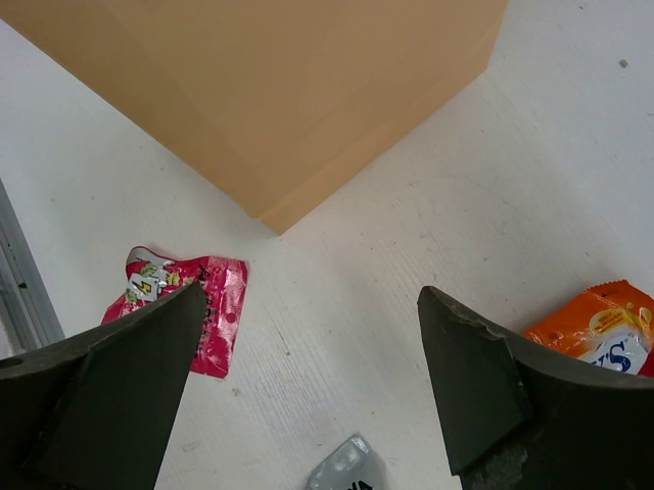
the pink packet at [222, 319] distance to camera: 11.9 inches.
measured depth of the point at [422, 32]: 7.8 inches.
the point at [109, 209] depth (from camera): 13.1 inches.
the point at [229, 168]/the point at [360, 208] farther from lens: The point at [360, 208].
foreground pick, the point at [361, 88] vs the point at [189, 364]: The point at [189, 364].
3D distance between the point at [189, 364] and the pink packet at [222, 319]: 6.7 inches.
